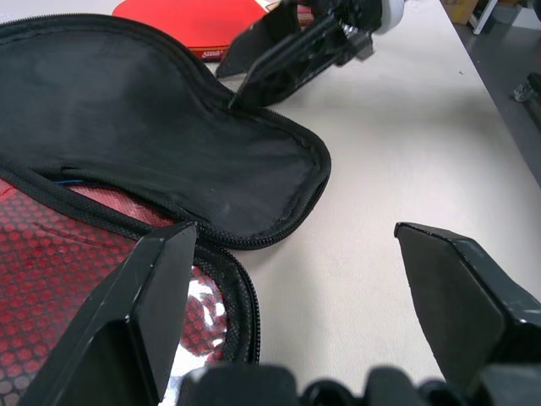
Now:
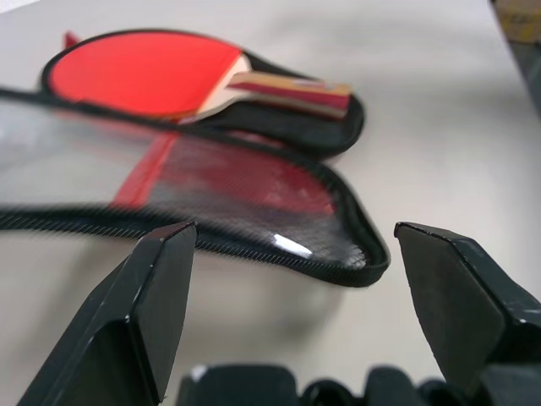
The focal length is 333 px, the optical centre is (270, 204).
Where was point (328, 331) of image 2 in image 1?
[296, 351]
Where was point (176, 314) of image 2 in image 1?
on the gripper
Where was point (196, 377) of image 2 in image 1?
on the gripper
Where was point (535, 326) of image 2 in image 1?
on the gripper
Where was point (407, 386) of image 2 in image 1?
on the gripper
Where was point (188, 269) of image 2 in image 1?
on the gripper
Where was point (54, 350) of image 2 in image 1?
on the gripper
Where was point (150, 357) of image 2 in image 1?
on the gripper
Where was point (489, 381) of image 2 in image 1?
on the gripper
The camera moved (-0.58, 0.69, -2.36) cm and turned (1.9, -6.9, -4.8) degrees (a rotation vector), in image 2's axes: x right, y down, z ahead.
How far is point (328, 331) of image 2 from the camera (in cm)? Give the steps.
Match in image 1: (296, 351)
Lens distortion: small
With the camera's turn undone = (296, 351) rotated by (-1.9, 6.9, 4.8) degrees = (324, 370)
Disparity in y = 370 − 331 = 39 px
Pixels from centre = 370 − 204 = 166 px
Depth = (focal length × move down − pixels from centre × move ahead) ÷ disparity = (333 × 0.69 − 166 × (-2.36)) ÷ 39 = (229.77 − (-391.76)) ÷ 39 = 621.53 ÷ 39 = 15.9 cm
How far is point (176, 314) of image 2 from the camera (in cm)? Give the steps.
Match in image 1: it moves with the camera, so can't triangulate
Depth by eye ≈ 8.0 cm
